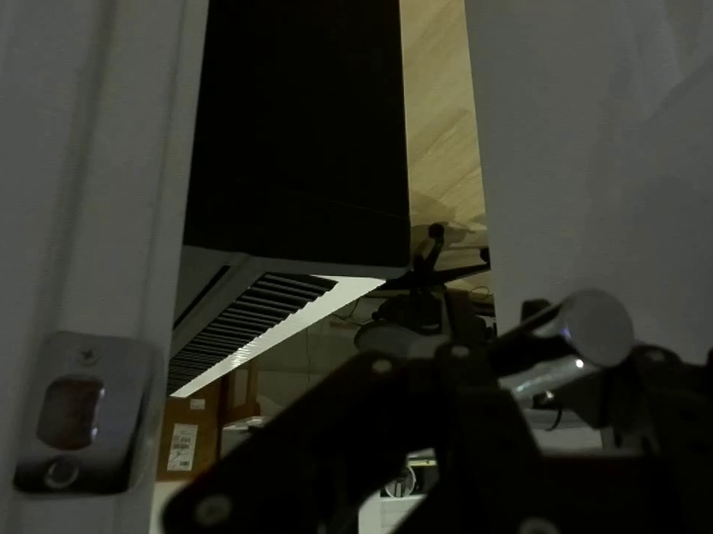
**Question:** What's the as-the-crow-flies distance from the surface at (208, 288) to the surface at (318, 337)? No need to be exact.
**Answer:** My estimate is 273 centimeters.

**Question:** So how far away from us is the metal strike plate at (87, 415) in this picture? No need to be exact.
**Answer:** Depth: 21 centimeters.

**Question:** How big is the depth gap between the surface at (318, 337) and the surface at (324, 38)? No need to be exact.
**Answer:** That's about 270 centimeters.

**Question:** what is distance of the surface at (136, 109) to the camera
No need to be exact.
**Answer:** The surface at (136, 109) sits about 25 centimeters away.

